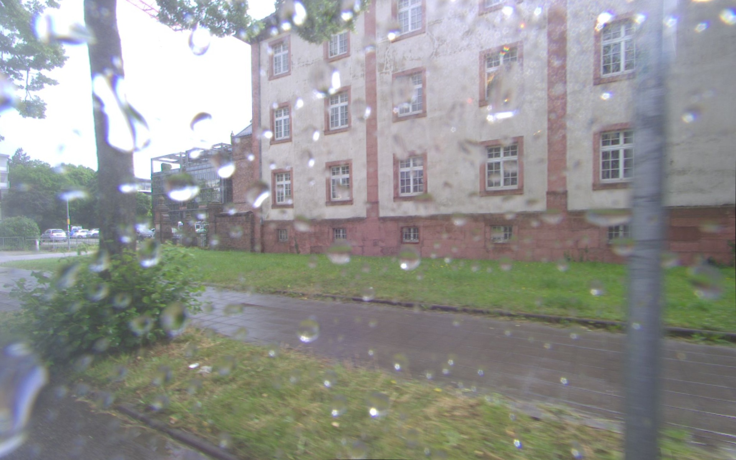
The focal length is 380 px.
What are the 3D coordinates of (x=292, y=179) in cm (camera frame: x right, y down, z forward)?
(-398, -287, 1964)

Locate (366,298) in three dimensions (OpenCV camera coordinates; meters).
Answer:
(-0.04, 1.07, 6.81)

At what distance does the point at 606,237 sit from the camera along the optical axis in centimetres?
1228

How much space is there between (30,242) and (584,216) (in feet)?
139

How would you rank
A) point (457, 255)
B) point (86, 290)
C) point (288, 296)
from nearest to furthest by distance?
point (86, 290), point (288, 296), point (457, 255)

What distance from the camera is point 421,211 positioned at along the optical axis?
15.8 metres

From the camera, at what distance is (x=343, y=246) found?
58.9ft

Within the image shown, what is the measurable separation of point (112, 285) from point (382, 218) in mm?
13017

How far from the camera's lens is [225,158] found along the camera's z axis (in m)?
71.8

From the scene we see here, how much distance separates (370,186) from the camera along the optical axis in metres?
17.1

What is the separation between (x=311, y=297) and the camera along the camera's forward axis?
742 centimetres

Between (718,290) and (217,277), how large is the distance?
421 inches

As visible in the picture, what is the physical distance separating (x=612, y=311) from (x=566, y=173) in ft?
29.1

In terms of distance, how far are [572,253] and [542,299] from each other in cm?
795

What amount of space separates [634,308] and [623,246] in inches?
314

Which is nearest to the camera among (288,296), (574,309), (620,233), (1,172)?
(574,309)

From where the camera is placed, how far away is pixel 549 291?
663 cm

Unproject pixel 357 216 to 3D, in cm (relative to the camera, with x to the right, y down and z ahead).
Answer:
(-54, -94, 1754)

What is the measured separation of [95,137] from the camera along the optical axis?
4.66 metres

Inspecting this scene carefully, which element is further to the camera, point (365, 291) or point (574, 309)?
point (365, 291)

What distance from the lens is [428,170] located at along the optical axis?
15.6 m

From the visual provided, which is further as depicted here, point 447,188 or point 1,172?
point 1,172

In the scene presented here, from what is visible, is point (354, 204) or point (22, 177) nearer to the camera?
point (354, 204)
